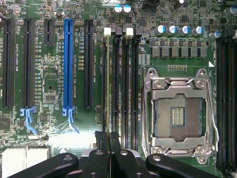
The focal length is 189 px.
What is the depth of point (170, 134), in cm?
19.7
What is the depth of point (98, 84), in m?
0.20
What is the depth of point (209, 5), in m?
0.21
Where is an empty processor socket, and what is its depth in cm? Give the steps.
Pixel: (177, 115)
Endpoints: (179, 155), (181, 77)
Size in the image = sqrt((181 - 179)^2 + (155 - 77)^2) = 78 px
Physical size: about 8.2 cm
Distance = focal length * physical size / size in the image = 189 * 8.2 / 78 = 19.9 cm
